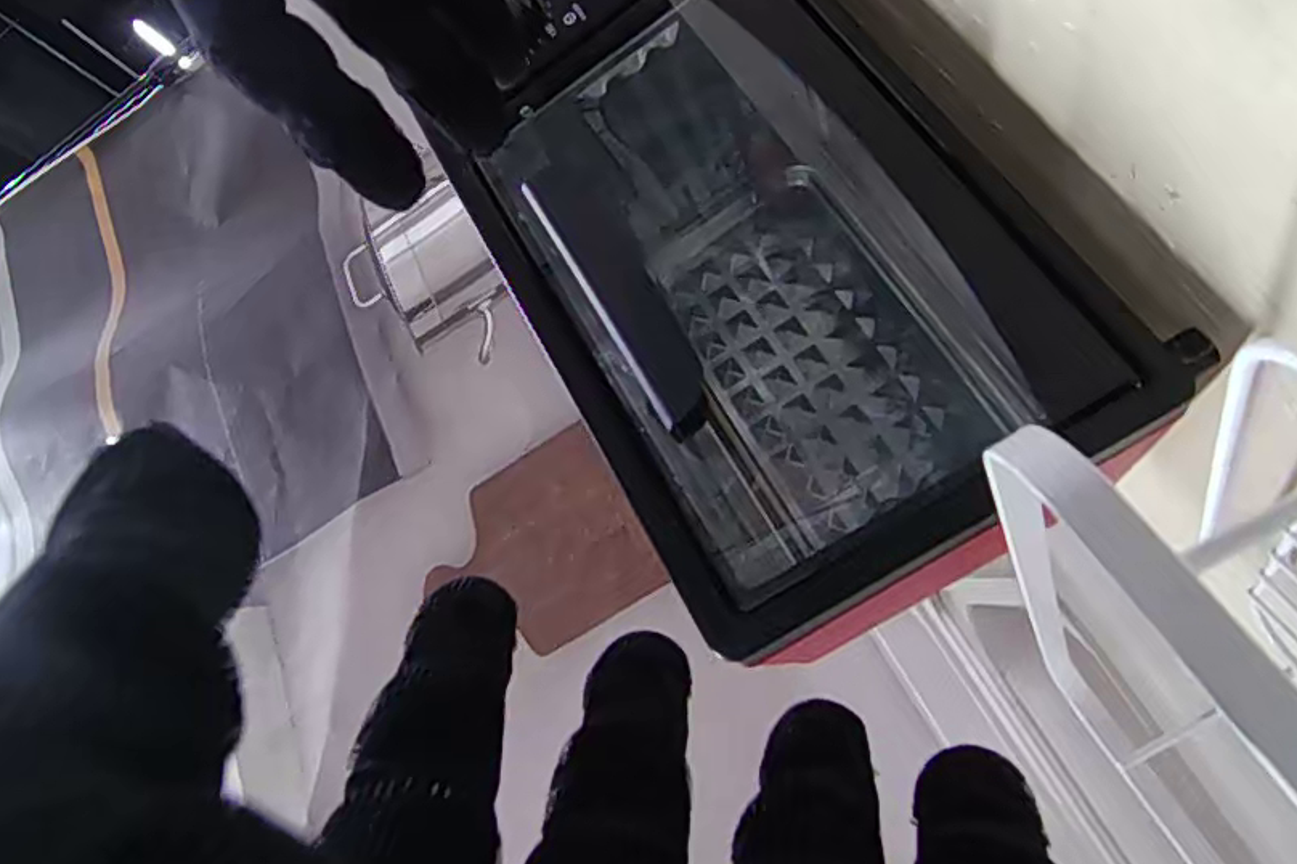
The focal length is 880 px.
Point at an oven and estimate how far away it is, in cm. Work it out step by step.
Location: (817, 313)
Opposite edges: (568, 388), (937, 113)
Size in the image = sqrt((937 - 568)**2 + (388 - 113)**2) = 460 px
Actual size ~ 17.5 cm
Depth = focal length * actual size / size in the image = 880 * 17.5 / 460 = 33.5 cm
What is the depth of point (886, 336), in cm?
32.1
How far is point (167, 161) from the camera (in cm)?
104.8
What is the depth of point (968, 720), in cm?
55.5
